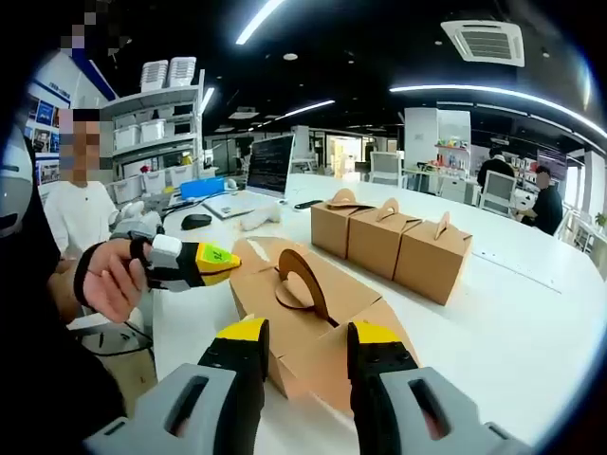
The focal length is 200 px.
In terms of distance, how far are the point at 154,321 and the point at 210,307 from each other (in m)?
0.09

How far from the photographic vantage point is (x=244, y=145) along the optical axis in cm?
531.6

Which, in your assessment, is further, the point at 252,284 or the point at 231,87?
the point at 231,87

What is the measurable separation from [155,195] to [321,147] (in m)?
4.67

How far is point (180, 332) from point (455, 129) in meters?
4.14

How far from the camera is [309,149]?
17.571 feet

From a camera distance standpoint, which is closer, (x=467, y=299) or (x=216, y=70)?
(x=467, y=299)

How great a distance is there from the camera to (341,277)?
6.46 inches

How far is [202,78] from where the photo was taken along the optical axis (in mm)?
1385

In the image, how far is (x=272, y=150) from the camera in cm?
76.7

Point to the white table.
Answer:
(531, 313)

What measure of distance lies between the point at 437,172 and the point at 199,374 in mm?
3342

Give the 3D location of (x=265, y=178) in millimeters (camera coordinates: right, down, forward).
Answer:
(-178, -213, 806)

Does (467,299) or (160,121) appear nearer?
(467,299)

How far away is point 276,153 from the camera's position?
29.36 inches

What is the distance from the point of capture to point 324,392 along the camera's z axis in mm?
90

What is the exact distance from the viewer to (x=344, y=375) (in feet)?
0.31

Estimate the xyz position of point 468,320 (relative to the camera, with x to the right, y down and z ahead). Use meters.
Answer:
(0.214, 0.122, 0.182)

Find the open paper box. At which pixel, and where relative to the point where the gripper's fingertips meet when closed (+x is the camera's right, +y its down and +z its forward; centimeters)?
(313, 318), offset (-0.7, 0.5, 0.0)
